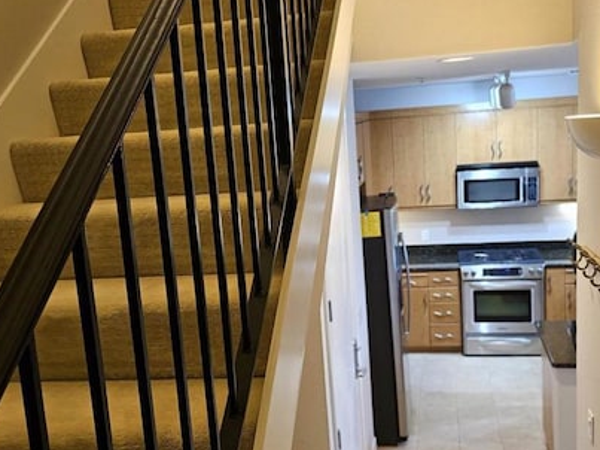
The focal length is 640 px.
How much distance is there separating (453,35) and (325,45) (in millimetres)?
884

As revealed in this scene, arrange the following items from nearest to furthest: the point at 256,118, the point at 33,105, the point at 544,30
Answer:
the point at 256,118, the point at 33,105, the point at 544,30

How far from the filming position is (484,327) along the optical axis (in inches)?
252

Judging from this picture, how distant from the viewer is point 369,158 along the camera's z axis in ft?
22.0

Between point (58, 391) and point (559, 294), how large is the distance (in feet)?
18.1

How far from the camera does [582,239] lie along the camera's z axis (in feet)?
8.12

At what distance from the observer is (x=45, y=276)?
699 mm

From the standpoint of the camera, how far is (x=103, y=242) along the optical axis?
68.5 inches

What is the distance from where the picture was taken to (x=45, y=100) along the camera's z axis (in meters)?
2.27

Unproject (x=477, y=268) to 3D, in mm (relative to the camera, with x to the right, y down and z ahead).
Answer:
(1743, 433, 6277)

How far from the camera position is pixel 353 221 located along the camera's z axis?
4277mm

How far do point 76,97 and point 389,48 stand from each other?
1.39 meters

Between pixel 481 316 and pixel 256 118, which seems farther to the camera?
pixel 481 316

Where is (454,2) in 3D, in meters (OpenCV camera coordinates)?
(0.67, -0.96, 2.78)

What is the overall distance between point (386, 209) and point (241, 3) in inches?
100

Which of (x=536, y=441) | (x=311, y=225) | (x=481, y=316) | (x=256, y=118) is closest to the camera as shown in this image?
(x=256, y=118)

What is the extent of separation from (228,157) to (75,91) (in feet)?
3.98

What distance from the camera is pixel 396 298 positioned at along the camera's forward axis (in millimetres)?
4795

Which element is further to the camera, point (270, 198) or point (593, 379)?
point (593, 379)

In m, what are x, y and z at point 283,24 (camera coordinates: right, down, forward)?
(-0.04, -0.51, 1.65)

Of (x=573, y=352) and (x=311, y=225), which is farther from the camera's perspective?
(x=573, y=352)

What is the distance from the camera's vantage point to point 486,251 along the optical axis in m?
6.74

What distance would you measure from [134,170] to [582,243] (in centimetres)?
169
